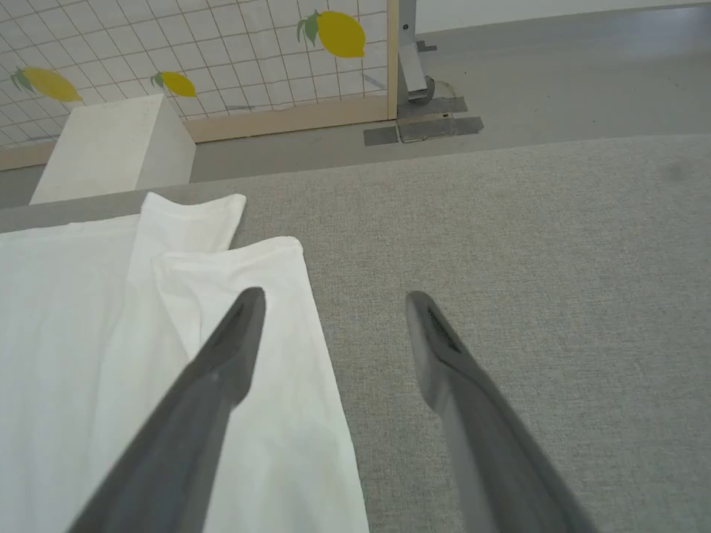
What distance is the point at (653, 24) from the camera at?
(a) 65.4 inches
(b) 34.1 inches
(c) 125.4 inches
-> b
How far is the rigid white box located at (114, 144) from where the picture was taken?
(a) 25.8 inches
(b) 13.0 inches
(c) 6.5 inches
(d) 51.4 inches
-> a
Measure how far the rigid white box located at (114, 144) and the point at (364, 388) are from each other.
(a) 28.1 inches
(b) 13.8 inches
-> a
